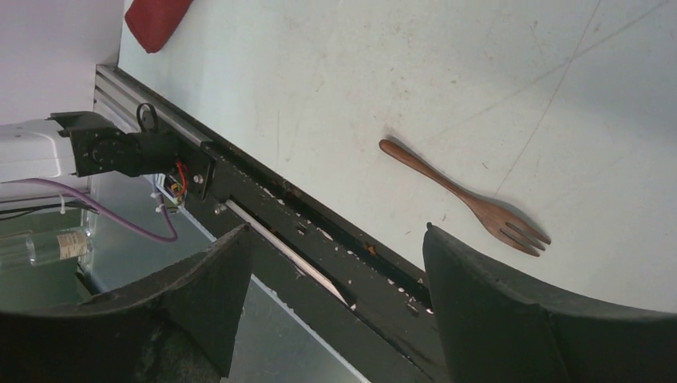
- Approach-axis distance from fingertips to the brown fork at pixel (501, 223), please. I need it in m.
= 0.073
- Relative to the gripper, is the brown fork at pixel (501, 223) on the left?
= No
